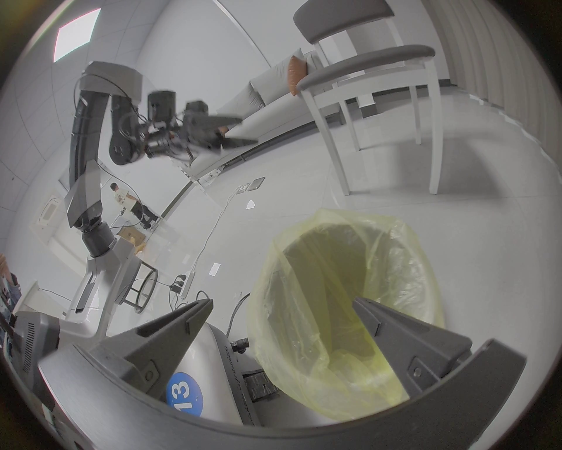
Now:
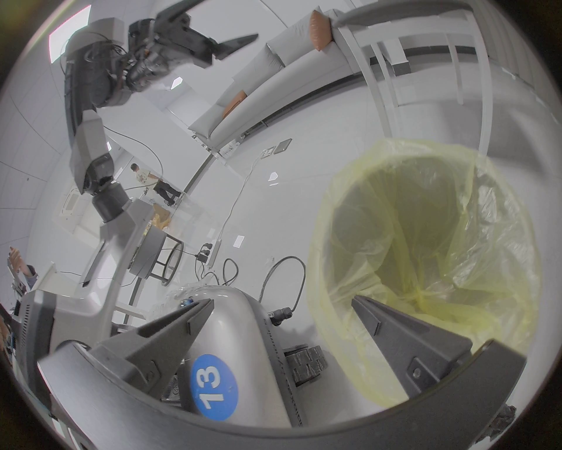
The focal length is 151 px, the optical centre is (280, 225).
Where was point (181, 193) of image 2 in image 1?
[158, 218]
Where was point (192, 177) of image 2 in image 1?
[170, 202]
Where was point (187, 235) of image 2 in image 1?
[162, 262]
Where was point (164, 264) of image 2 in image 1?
[138, 291]
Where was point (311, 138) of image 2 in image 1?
[281, 178]
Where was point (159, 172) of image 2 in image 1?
[137, 193]
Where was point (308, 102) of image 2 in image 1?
[284, 140]
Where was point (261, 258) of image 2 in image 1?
[231, 292]
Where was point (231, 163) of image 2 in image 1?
[209, 191]
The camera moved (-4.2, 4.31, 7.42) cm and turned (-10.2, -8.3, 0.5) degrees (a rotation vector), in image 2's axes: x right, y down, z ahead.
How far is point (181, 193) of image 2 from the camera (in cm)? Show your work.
Match in image 1: (158, 218)
Lens distortion: too large to triangulate
Depth by eye ≈ 322.8 cm
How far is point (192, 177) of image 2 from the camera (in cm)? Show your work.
Match in image 1: (170, 202)
Lens distortion: too large to triangulate
Depth by eye ≈ 320.9 cm
